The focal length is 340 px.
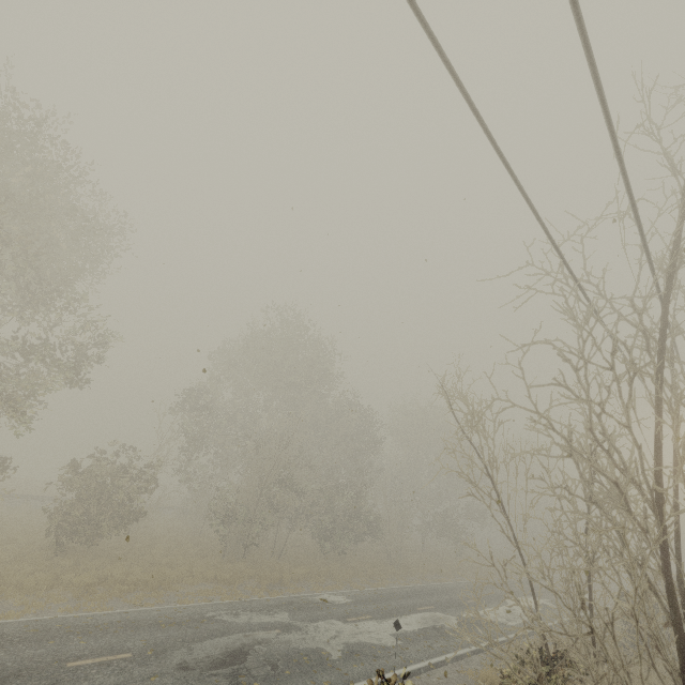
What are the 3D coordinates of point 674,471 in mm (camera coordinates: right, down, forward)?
(7376, 2862, 7602)

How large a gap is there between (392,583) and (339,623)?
34.9 ft

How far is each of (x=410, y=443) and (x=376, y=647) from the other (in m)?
23.0

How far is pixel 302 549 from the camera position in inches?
1107

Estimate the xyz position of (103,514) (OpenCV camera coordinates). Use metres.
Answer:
(-12.95, 9.30, 18.55)

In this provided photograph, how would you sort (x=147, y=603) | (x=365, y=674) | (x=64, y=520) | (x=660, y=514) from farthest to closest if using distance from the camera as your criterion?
(x=64, y=520), (x=147, y=603), (x=365, y=674), (x=660, y=514)

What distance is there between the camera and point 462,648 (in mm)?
13914

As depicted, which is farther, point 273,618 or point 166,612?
point 273,618

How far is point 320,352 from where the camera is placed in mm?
29094

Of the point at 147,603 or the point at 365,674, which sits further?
the point at 147,603

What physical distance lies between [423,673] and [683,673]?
8878 millimetres

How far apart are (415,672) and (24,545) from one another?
20107 millimetres

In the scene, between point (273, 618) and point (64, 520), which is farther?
point (64, 520)

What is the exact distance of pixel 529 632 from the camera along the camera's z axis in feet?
56.7

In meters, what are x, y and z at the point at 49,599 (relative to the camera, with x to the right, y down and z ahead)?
(-10.78, 9.48, 12.61)

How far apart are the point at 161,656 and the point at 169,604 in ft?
16.6

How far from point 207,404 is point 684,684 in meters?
25.5

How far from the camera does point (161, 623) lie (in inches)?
458

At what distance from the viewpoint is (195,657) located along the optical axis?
32.3 feet

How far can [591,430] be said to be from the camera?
7.37 m

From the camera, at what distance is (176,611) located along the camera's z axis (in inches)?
505

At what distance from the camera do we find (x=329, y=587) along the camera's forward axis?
19562 millimetres

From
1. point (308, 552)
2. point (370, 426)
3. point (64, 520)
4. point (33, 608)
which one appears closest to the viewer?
point (33, 608)
